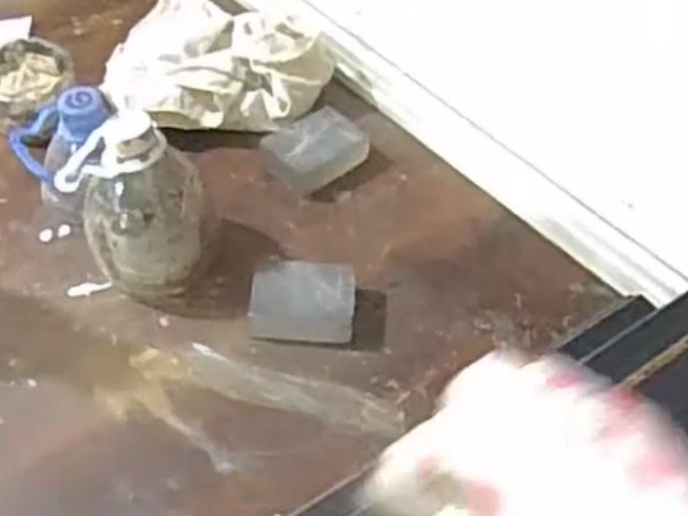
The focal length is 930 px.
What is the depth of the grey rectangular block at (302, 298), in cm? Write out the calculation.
Endpoints: (248, 303), (355, 302)
True size ~ 7.3 cm
Size in pixels = sqrt((355 - 248)**2 + (303 - 302)**2) = 107 px
Depth = focal length * true size / size in pixels = 930 * 7.3 / 107 = 63.4 cm
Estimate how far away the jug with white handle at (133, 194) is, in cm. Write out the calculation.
Endpoints: (82, 144), (198, 273)
True size ~ 11.7 cm
Size in pixels = sqrt((198 - 82)**2 + (273 - 144)**2) = 173 px
Depth = focal length * true size / size in pixels = 930 * 11.7 / 173 = 62.9 cm
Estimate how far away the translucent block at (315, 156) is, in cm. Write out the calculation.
Endpoints: (273, 172), (361, 127)
True size ~ 7.7 cm
Size in pixels = sqrt((361 - 273)**2 + (172 - 127)**2) = 99 px
Depth = focal length * true size / size in pixels = 930 * 7.7 / 99 = 72.3 cm
